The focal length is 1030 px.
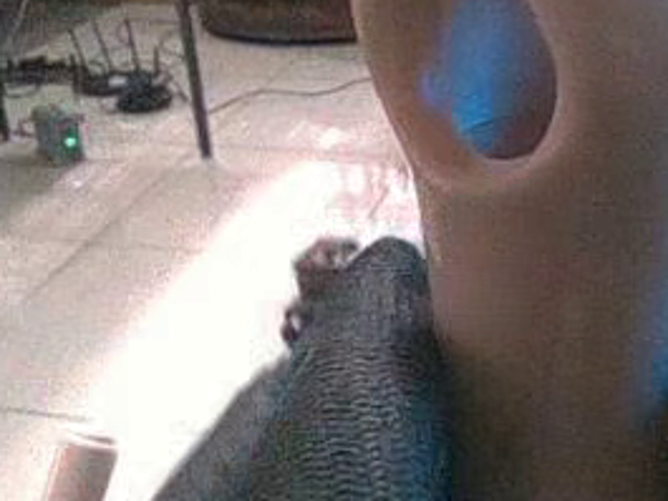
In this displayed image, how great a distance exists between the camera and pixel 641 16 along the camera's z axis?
5.8cm

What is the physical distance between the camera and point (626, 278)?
67 mm

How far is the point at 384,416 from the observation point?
0.235 feet

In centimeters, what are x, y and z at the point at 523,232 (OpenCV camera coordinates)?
(1.3, -0.1, 6.7)

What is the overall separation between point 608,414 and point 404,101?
2.7 cm

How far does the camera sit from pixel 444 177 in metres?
0.069

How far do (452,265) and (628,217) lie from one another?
0.014 m

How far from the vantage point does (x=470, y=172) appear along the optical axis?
67 mm

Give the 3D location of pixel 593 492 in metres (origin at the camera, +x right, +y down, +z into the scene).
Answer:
(0.020, 0.019, 0.078)

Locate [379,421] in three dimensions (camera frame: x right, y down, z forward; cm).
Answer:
(0.3, 1.2, 7.1)

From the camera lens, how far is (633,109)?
6.0 centimetres

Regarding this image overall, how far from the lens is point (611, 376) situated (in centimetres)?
7.2

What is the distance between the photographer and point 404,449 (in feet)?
0.228

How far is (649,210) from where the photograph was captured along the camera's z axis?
0.064 m
